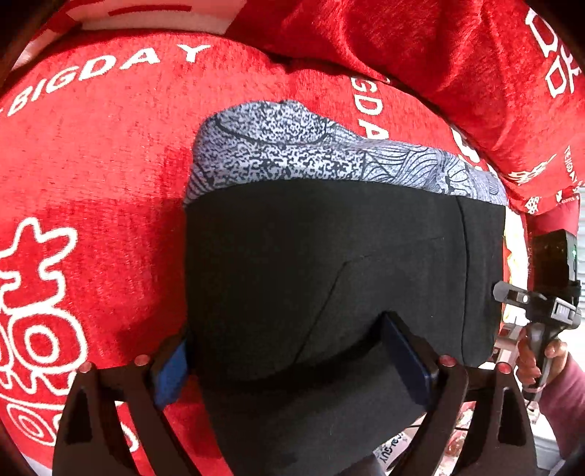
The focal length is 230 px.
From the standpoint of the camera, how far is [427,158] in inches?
4.06

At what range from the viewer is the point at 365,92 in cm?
19.1

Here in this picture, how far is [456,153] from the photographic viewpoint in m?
0.26

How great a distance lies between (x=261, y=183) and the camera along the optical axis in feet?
0.25

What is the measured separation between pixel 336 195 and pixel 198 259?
57 mm

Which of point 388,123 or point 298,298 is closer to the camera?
point 298,298

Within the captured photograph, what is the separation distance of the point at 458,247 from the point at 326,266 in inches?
4.31

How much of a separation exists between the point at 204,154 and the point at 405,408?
0.17 m

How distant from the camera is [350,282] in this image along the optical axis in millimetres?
88

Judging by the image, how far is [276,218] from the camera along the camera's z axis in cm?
7.6

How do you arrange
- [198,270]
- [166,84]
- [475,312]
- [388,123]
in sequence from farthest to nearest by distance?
[388,123]
[475,312]
[166,84]
[198,270]

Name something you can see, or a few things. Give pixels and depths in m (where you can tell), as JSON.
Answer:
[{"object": "pants", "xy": [329, 264], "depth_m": 0.083}, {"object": "red blanket", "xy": [95, 190]}]

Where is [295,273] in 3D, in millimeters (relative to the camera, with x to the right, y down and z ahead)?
(0, 9, 79)

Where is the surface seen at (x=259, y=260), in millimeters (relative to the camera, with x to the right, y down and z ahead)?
(-12, 4, 76)

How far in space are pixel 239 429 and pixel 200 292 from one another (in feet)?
0.22

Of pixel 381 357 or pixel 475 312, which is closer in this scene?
pixel 381 357

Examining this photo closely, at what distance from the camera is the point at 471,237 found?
13.2 centimetres

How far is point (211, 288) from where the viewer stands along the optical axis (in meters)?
0.08
